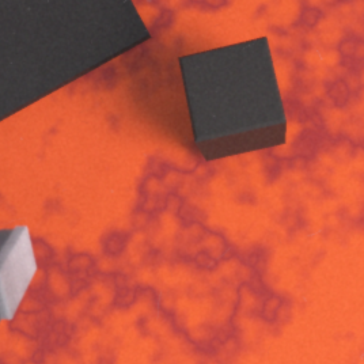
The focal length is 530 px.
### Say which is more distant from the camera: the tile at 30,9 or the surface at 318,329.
The tile at 30,9.

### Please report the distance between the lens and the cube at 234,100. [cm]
18.3 cm.

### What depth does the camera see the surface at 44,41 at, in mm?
234 mm.

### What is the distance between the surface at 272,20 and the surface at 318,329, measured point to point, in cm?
12.7 cm.

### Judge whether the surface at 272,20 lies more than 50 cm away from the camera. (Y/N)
N.

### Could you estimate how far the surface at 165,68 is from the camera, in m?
0.225 m.

